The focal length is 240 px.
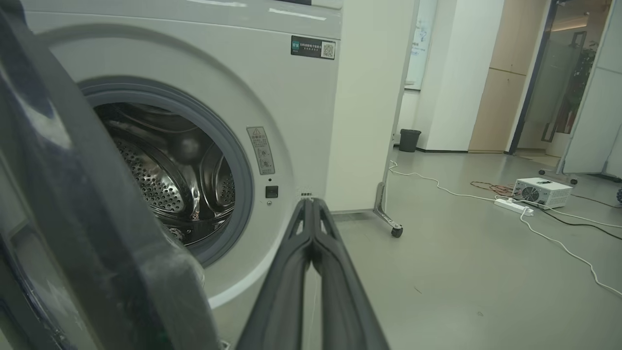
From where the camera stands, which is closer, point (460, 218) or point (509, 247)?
point (509, 247)

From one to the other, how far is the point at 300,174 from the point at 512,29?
4.33 meters

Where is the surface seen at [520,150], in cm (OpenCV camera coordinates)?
(338.3, -29.3, 372.8)

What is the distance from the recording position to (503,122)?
3.54m

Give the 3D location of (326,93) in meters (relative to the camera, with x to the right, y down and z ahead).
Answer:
(0.026, -0.114, 0.358)

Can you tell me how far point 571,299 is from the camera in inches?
32.67

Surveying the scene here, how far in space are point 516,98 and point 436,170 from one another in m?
2.35

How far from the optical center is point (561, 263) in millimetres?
1040

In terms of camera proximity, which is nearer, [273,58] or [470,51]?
[273,58]

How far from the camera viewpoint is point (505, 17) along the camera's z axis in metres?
3.02

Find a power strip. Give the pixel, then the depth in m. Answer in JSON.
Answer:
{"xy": [513, 206], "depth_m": 1.605}

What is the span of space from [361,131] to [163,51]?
930mm

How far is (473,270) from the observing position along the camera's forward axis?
96.0 centimetres

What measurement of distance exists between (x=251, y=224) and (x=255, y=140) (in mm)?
147

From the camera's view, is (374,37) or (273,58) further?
(374,37)

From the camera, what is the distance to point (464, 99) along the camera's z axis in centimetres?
325.7

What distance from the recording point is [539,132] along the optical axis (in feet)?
12.18

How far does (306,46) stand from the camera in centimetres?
33.0
